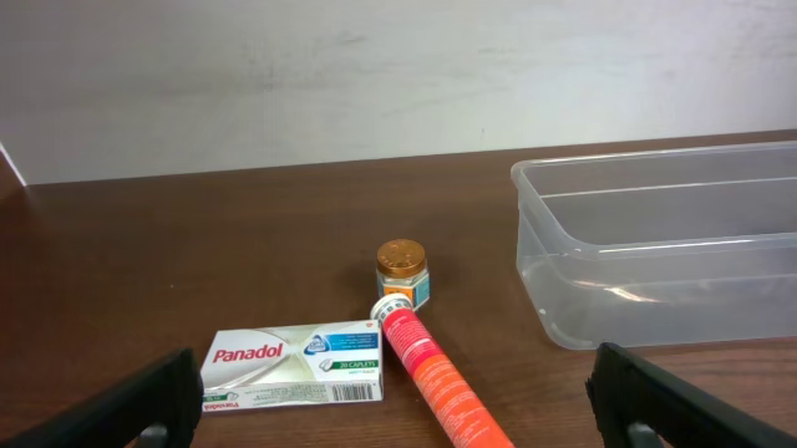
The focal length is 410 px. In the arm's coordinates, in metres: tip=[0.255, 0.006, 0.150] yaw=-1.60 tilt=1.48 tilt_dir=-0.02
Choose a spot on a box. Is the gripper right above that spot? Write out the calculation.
Box: pixel (303, 365)
Going straight down, the gripper lands: below the picture
Gap right in the picture ≈ -0.069 m
Gap up in the picture ≈ 0.115 m
Picture right, in the arm's axes = (cos(yaw), sin(yaw)) = (cos(-1.60), sin(-1.60)) = (-0.029, -1.000)
Picture up, in the arm's axes = (-sin(yaw), cos(yaw)) = (1.000, -0.029)
Move = gap right × picture right + gap up × picture up = -0.069 × (-0.029, -1.000) + 0.115 × (1.000, -0.029) = (0.117, 0.066) m
Target = tip + move = (0.255, 0.006) + (0.117, 0.066) = (0.372, 0.072) m
Length of the move = √(0.117² + 0.066²) = 0.134 m
Lined up (within 0.02 m)? 0.134 ≥ 0.02, so no
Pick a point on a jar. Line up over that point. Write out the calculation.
Jar: pixel (402, 273)
Going straight down, the gripper lands: below the picture
Gap right in the picture ≈ -0.002 m
Gap up in the picture ≈ 0.187 m
Picture right, in the arm's axes = (cos(yaw), sin(yaw)) = (cos(-1.60), sin(-1.60)) = (-0.029, -1.000)
Picture up, in the arm's axes = (-sin(yaw), cos(yaw)) = (1.000, -0.029)
Move = gap right × picture right + gap up × picture up = -0.002 × (-0.029, -1.000) + 0.187 × (1.000, -0.029) = (0.187, -0.003) m
Target = tip + move = (0.255, 0.006) + (0.187, -0.003) = (0.442, 0.003) m
Length of the move = √(0.187² + (-0.003)²) = 0.187 m
Lined up before the move (within 0.02 m)? 0.187 ≥ 0.02, so no
